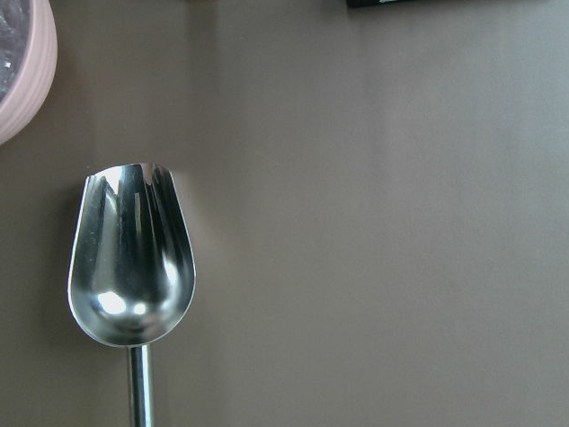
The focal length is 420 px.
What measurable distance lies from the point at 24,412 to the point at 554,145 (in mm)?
516

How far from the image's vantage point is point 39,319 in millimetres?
353

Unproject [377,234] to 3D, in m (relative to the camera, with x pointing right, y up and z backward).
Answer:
(0.082, -0.018, -0.363)

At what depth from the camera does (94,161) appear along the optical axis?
0.355 metres

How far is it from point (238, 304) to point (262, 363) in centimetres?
5.6

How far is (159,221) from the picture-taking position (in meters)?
0.341

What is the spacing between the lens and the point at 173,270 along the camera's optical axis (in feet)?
1.105

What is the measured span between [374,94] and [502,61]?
0.390ft

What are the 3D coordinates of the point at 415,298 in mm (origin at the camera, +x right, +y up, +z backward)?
(115, -75, -364)

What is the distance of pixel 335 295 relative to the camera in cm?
36.2

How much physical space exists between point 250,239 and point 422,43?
0.228 metres

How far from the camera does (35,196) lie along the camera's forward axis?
0.353m

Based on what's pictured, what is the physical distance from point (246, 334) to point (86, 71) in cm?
26.4

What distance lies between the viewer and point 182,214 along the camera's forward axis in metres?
0.333

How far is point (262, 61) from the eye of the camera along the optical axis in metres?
0.360

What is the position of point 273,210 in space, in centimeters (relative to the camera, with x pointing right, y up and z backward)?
(-0.9, 0.2, -36.0)

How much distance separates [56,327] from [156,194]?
0.473 ft

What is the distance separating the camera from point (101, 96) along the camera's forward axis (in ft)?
1.164
